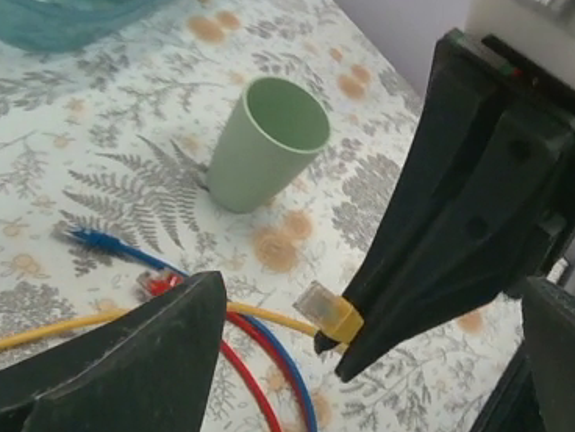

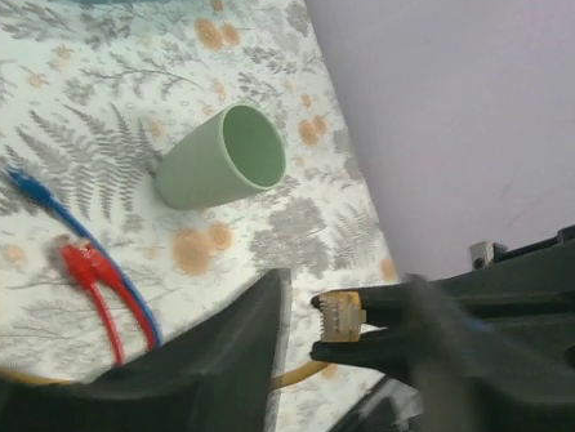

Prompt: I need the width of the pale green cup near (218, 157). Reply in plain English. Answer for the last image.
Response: To grasp the pale green cup near (218, 157), the gripper must open about 2.7 inches.

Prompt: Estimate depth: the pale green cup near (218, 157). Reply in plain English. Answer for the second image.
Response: The pale green cup near (218, 157) lies at roughly 15.6 inches from the camera.

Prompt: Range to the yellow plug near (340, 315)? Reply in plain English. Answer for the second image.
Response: In camera coordinates, the yellow plug near (340, 315) has a depth of 6.1 inches.

